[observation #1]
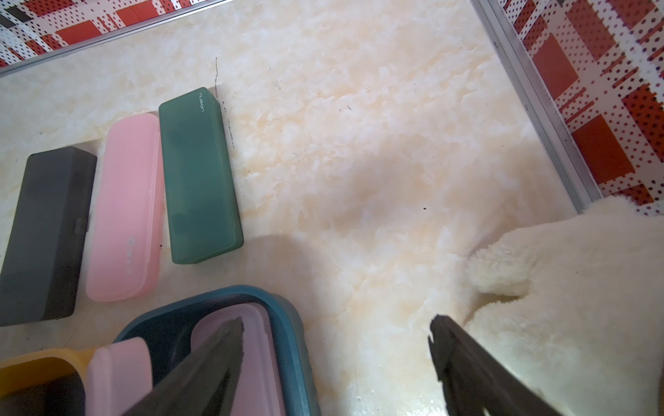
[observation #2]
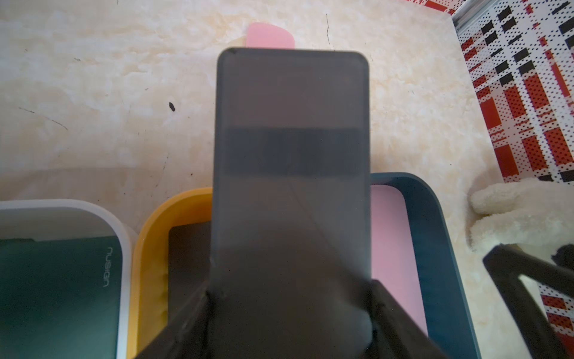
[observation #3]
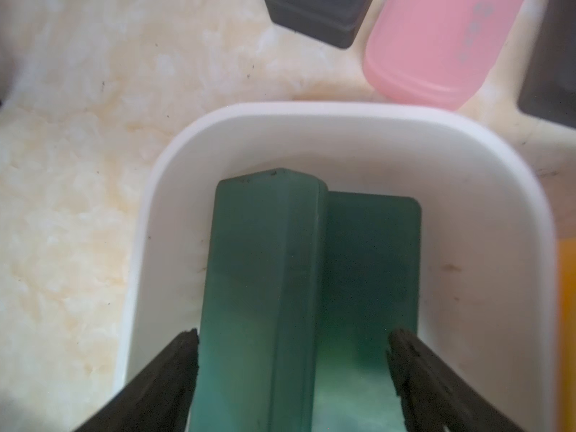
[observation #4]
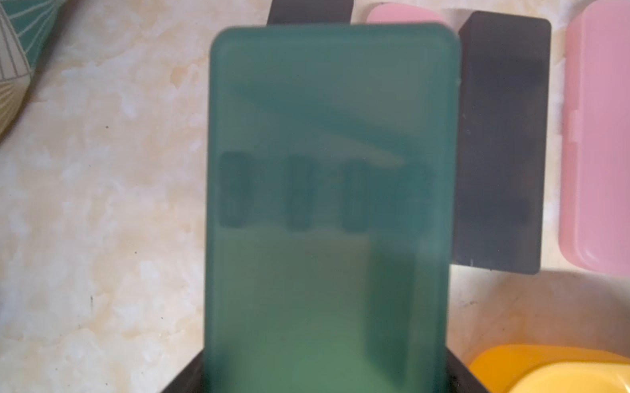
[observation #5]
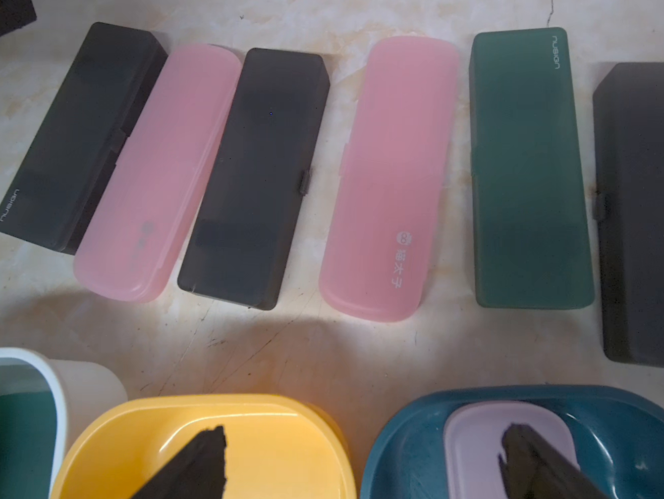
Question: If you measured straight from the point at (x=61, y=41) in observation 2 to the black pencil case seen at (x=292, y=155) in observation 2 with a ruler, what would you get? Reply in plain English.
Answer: Straight-line distance, the point at (x=61, y=41) in observation 2 to the black pencil case seen at (x=292, y=155) in observation 2: 33.6 cm.

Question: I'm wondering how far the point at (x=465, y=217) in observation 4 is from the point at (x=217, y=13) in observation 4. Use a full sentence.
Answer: Measured point to point, the point at (x=217, y=13) in observation 4 and the point at (x=465, y=217) in observation 4 are 27.4 cm apart.

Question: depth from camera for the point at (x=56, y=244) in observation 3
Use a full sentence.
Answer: The distance between the lens and the point at (x=56, y=244) in observation 3 is 18.8 cm.

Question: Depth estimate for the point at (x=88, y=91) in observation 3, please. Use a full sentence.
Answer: The depth at the point at (x=88, y=91) in observation 3 is 20.1 cm.

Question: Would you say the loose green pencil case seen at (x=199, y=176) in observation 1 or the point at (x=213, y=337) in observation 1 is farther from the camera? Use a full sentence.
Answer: Of the loose green pencil case seen at (x=199, y=176) in observation 1 and the point at (x=213, y=337) in observation 1, the one with the larger depth is the loose green pencil case seen at (x=199, y=176) in observation 1.

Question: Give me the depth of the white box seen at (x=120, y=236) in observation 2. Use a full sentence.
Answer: The range from the camera to the white box seen at (x=120, y=236) in observation 2 is 15.2 cm.

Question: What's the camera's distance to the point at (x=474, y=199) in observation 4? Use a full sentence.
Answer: The depth at the point at (x=474, y=199) in observation 4 is 20.0 cm.

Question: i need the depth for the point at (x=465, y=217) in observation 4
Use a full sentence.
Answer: The camera is separated from the point at (x=465, y=217) in observation 4 by 19.9 cm.

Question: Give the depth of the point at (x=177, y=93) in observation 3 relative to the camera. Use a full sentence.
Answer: Relative to the camera, the point at (x=177, y=93) in observation 3 sits at a depth of 19.1 cm.

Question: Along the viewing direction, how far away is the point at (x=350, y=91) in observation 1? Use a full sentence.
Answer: The distance between the lens and the point at (x=350, y=91) in observation 1 is 30.6 cm.

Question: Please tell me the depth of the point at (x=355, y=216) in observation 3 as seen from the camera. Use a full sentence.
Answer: The camera sees the point at (x=355, y=216) in observation 3 at a depth of 12.8 cm.

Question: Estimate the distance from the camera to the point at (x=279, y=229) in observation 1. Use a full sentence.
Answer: Measured from the camera, the point at (x=279, y=229) in observation 1 is 27.1 cm away.

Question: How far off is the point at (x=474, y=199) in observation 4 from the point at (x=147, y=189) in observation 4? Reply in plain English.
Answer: Straight-line distance, the point at (x=147, y=189) in observation 4 to the point at (x=474, y=199) in observation 4: 27.1 cm.

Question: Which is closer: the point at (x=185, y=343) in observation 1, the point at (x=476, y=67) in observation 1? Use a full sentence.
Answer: Of the point at (x=185, y=343) in observation 1 and the point at (x=476, y=67) in observation 1, nearest the camera position is the point at (x=185, y=343) in observation 1.

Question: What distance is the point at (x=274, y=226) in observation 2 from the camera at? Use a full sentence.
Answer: Along the camera's viewing axis, the point at (x=274, y=226) in observation 2 is 8.3 cm out.

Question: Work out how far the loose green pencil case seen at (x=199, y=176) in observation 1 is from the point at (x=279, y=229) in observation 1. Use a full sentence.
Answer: The estimated distance from the point at (x=279, y=229) in observation 1 to the loose green pencil case seen at (x=199, y=176) in observation 1 is 11.4 cm.

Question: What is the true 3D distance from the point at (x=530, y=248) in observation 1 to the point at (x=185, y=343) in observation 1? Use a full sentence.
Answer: A string stretched from the point at (x=530, y=248) in observation 1 to the point at (x=185, y=343) in observation 1 would measure 33.5 cm.

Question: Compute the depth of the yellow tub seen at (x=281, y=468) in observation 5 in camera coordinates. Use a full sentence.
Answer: From the lens, the yellow tub seen at (x=281, y=468) in observation 5 is about 23.0 cm away.

